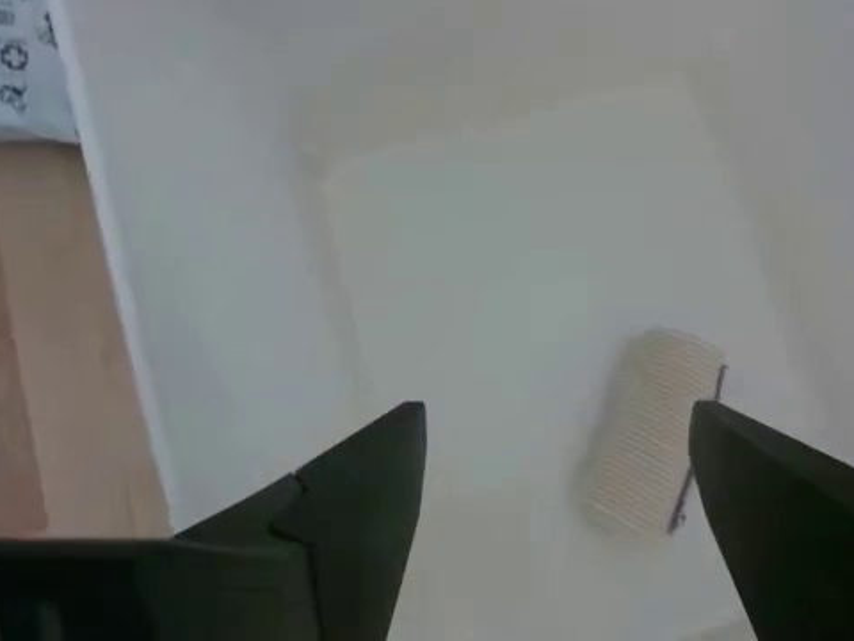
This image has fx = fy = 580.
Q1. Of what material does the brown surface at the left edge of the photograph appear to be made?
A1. Wood, or a wood-effect material.

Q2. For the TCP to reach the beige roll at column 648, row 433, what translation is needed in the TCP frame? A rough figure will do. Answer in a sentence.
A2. Move 7 centimetres right, 11 centimetres down and 17 centimetres forward.

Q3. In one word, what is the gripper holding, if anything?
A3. Nothing.

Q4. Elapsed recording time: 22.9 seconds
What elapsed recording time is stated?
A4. The stated elapsed recording time is 22.9 seconds.

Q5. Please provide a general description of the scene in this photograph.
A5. The photograph looks down on a broad, pale surface, with two dark gripper fingers entering from the lower edge. A beige, ribbed object with a dark strip along one side lies on the pale surface towards the lower right. A wood-grain surface and part of a white item with dark printed symbols are visible at the left.

